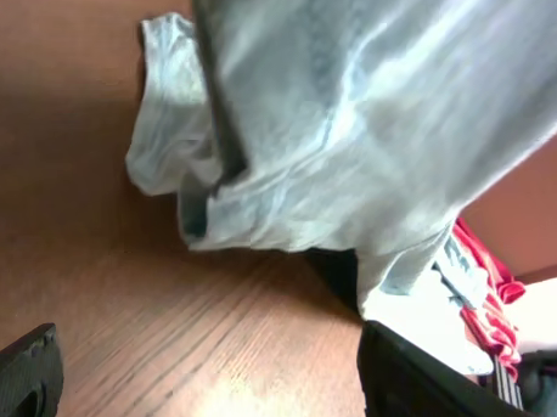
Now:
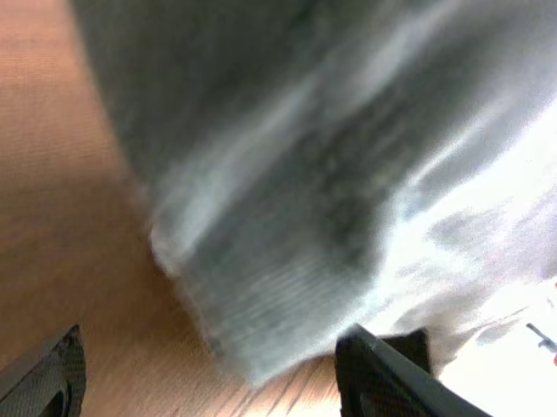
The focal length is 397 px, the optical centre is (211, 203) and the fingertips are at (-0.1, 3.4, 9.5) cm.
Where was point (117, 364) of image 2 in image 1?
[90, 265]
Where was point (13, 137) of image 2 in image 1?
out of view
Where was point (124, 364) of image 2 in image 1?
[97, 265]
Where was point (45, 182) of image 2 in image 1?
[28, 93]
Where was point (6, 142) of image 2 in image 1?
out of view
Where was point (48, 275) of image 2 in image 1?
[28, 179]
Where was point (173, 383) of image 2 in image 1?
[139, 288]
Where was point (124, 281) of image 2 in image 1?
[100, 195]
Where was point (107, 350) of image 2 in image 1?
[81, 252]
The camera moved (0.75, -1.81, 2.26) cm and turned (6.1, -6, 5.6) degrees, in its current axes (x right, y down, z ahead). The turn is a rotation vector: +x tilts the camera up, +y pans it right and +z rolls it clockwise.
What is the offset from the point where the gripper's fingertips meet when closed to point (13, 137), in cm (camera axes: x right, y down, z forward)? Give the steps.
In image 1: out of view, so can't triangulate
Depth by eye ≈ 23.6 cm
Right of the camera = (x − centre x) × depth ÷ focal length = (13 − 211) × 23.6 ÷ 397 = -11.8 cm
Down from the camera = (y − centre y) × depth ÷ focal length = (137 − 203) × 23.6 ÷ 397 = -3.9 cm
Offset = (right, down, depth) − fingertips = (-11.8, -3.9, 23.6) − (-0.1, 3.4, 9.5) = (-11.7, -7.3, 14.1) cm
Would closing now pinch that exact spot? no
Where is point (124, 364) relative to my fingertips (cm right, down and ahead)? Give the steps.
In image 1: (97, 265)
Lens distortion: small
With the camera's turn undone = (97, 265) rotated by (-6.1, 6, -5.6) degrees = (147, 316)
Disparity in y = 316 − 364 = -48 px
Pixels from centre = 316 − 203 = 113 px
Depth = (focal length × move down − pixels from centre × move ahead) ÷ disparity = (397 × (-1.81) − 113 × 2.26) ÷ (-48) = (-718.57 − 255.38) ÷ (-48) = -973.95 ÷ (-48) = 20.3 cm
Right of the camera = (x − centre x) × depth ÷ focal length = (124 − 211) × 20.3 ÷ 397 = -4.4 cm
Down from the camera = (y − centre y) × depth ÷ focal length = (364 − 203) × 20.3 ÷ 397 = 8.2 cm
Offset = (right, down, depth) − fingertips = (-4.4, 8.2, 20.3) − (-0.1, 3.4, 9.5) = (-4.3, 4.8, 10.8) cm
Would closing now pinch that exact spot? no
